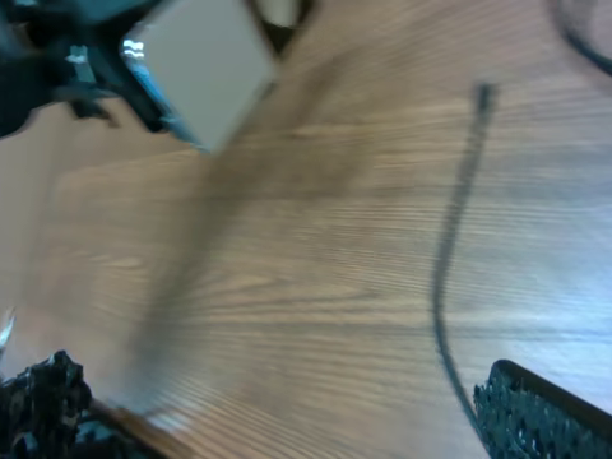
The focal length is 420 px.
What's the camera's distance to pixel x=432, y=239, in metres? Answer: 0.319 metres
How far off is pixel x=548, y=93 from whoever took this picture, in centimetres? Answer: 29.8 centimetres
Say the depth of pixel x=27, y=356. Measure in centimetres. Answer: 71.8 centimetres
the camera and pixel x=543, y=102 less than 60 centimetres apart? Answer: yes
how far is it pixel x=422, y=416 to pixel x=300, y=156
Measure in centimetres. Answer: 26.5 centimetres
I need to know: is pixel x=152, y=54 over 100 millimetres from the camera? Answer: yes
